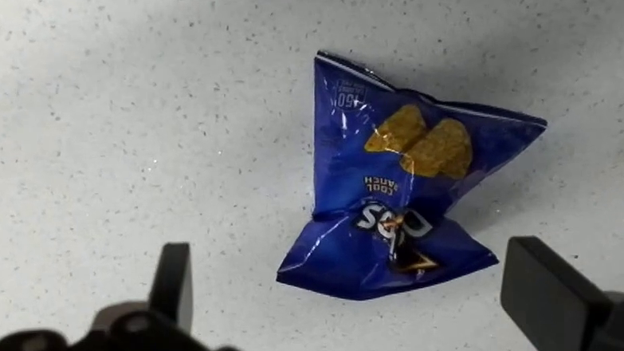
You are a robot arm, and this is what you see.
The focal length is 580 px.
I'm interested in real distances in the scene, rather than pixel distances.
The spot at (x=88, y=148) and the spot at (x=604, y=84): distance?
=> They're about 32.2 centimeters apart.
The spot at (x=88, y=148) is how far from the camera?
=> I'd estimate 35.4 centimeters.
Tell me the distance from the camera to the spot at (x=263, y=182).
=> I'd estimate 38.1 centimeters.
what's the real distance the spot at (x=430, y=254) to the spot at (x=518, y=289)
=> 19.7 centimeters or so.
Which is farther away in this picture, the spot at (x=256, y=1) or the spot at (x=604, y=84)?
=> the spot at (x=604, y=84)
